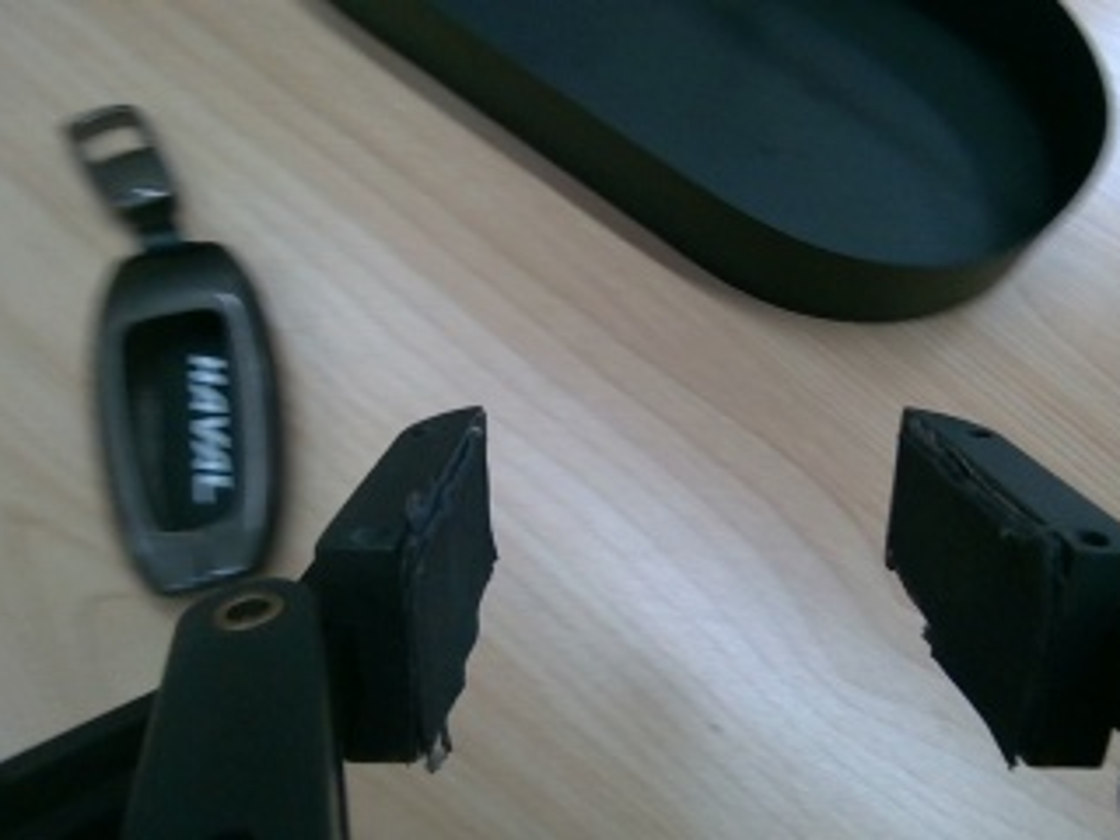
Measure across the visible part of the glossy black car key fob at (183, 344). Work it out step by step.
True span ≈ 3.7 cm
Edges: (95, 355), (262, 336)
Span in the image = √((262 - 95)² + (355 - 336)²) = 168 px
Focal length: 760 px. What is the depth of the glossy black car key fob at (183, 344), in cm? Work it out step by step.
Distance from the camera = focal length · true span / span in the image = 760 · 3.7 / 168 = 16.7 cm
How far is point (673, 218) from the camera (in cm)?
21.6
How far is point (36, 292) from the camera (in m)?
0.198
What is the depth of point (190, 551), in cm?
16.2
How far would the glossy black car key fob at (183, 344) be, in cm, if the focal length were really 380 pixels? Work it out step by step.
Distance from the camera = focal length · true span / span in the image = 380 · 3.7 / 168 = 8.4 cm
